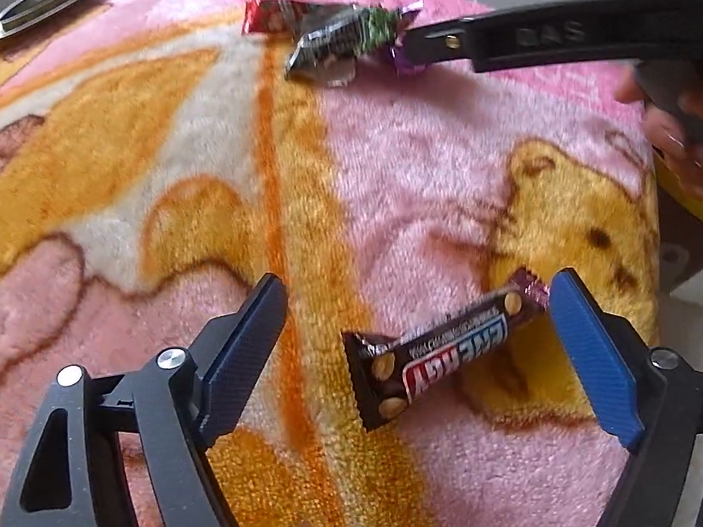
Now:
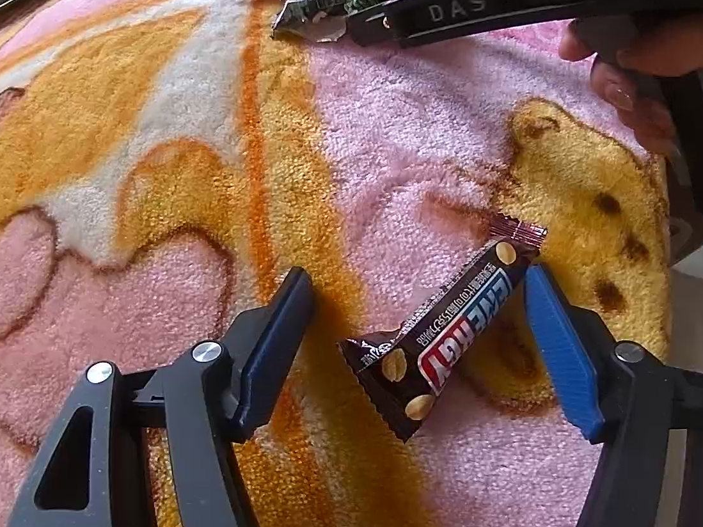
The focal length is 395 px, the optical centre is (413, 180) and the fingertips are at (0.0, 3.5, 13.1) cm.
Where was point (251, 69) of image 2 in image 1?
[266, 110]
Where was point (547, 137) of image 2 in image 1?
[543, 176]
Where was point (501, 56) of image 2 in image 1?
[501, 97]
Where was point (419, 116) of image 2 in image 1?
[424, 157]
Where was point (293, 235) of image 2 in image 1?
[309, 267]
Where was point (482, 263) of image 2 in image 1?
[488, 306]
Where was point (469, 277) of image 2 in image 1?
[472, 314]
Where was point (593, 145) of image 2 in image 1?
[587, 182]
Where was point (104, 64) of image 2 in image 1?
[124, 98]
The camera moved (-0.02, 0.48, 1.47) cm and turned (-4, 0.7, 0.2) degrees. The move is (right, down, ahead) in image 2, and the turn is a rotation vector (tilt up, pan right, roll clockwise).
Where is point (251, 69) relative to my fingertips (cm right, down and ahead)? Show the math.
Match in image 1: (266, 110)
Lens distortion: too large to triangulate
Depth by eye ~ 18.5 cm
Right of the camera ~ -8.3 cm
Down from the camera ~ -5.7 cm
Offset = (right, down, depth) - fingertips = (-8.3, -5.7, 18.5) - (0.0, 3.5, 13.1) = (-8.3, -9.2, 5.4) cm
Between the fingers? no
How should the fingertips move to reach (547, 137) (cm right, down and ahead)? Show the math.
Match in image 1: (543, 176)
Lens distortion: too large to triangulate
Depth by eye ~ 18.5 cm
Right of the camera ~ 6.6 cm
Down from the camera ~ -2.1 cm
Offset = (right, down, depth) - fingertips = (6.6, -2.1, 18.5) - (0.0, 3.5, 13.1) = (6.6, -5.6, 5.4) cm
Between the fingers? no
